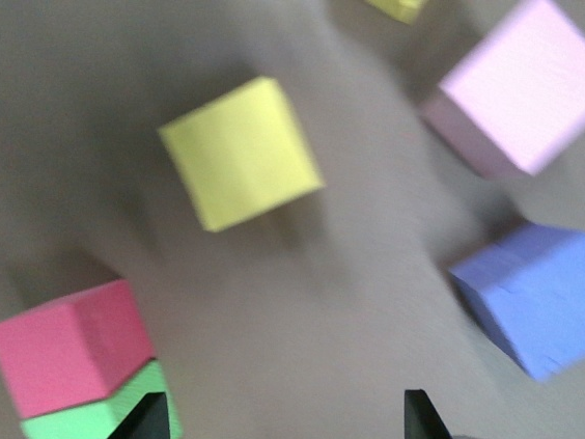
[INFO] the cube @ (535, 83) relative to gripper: Right by 117mm, up by 136mm, forward by 41mm.
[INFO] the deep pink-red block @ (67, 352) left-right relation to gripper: Left.
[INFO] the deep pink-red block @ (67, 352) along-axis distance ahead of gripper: 73mm.
